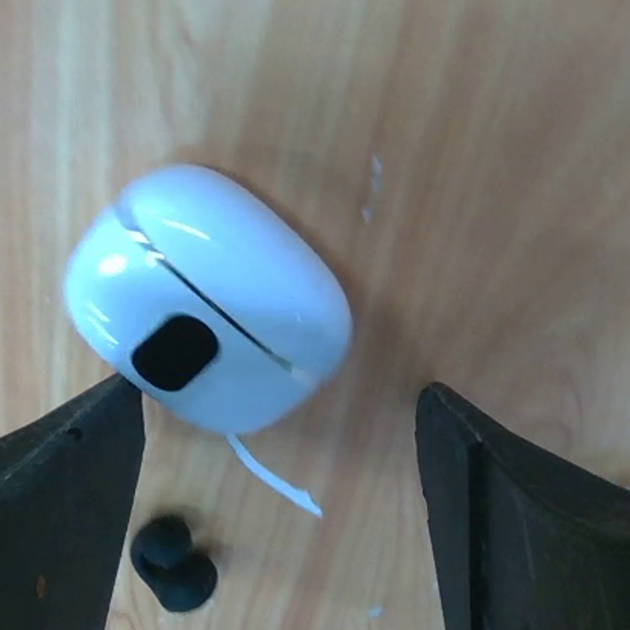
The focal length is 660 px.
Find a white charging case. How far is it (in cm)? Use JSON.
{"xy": [208, 308], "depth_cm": 12.4}
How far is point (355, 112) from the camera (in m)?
0.124
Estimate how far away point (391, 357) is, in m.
0.147
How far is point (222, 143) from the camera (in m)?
0.129
